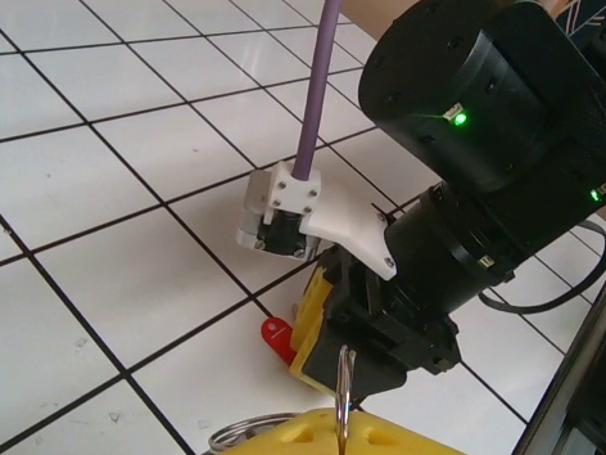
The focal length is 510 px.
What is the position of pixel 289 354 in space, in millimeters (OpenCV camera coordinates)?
(-9, 82, 327)

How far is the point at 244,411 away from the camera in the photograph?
29.2cm

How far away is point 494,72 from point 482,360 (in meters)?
0.28

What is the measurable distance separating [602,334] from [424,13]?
1.302ft

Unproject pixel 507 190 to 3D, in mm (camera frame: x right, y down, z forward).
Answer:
(89, -16, 216)

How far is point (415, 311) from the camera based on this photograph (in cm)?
24.4

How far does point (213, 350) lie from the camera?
31.3cm

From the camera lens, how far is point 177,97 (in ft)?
1.59

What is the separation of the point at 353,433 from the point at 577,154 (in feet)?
0.56

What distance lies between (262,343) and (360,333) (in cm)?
9.4

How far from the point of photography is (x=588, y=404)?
1.245 ft

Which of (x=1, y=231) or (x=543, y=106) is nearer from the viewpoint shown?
(x=543, y=106)

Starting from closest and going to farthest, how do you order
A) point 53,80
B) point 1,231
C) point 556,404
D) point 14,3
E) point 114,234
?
point 1,231 → point 114,234 → point 556,404 → point 53,80 → point 14,3

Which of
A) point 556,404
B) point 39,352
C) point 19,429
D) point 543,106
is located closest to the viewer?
point 543,106

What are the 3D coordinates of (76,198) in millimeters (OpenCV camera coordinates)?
(-156, -20, 360)

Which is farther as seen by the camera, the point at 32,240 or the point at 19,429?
the point at 32,240

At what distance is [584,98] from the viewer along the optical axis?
0.18 metres

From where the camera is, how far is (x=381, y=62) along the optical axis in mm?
209

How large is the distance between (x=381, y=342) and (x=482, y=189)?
92mm

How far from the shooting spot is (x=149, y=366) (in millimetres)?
292

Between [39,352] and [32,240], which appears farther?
[32,240]

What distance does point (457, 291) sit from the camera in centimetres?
24.1

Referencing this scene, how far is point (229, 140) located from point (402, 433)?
1.356 feet
